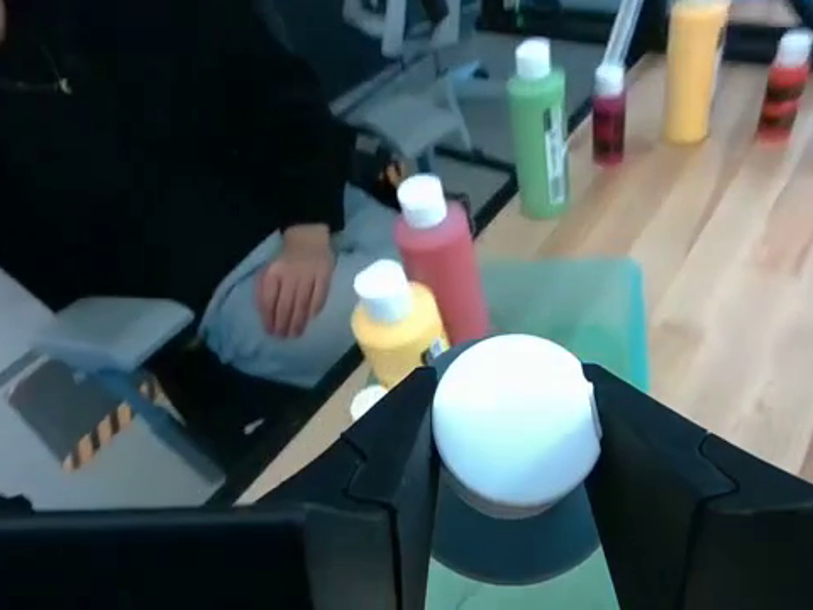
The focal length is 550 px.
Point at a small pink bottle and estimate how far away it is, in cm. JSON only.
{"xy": [432, 236], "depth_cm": 34.5}
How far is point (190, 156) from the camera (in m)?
0.719
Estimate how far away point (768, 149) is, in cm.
55.5
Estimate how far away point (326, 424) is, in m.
0.433
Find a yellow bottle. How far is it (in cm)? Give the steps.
Pixel: (395, 322)
Opposite edges: (356, 338), (433, 300)
Apparent span = √((433 − 356)² + (338 − 300)²) = 86 px
True span ≈ 4.7 cm
Depth = focal length × true span / apparent span = 550 × 4.7 / 86 = 30.1 cm
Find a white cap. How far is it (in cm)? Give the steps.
Pixel: (515, 431)
Opposite edges: (501, 335), (529, 516)
Apparent span = √((529 − 501)² + (516 − 335)²) = 183 px
True span ≈ 2.8 cm
Depth = focal length × true span / apparent span = 550 × 2.8 / 183 = 8.4 cm
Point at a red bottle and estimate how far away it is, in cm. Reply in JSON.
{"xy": [791, 68], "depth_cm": 50.9}
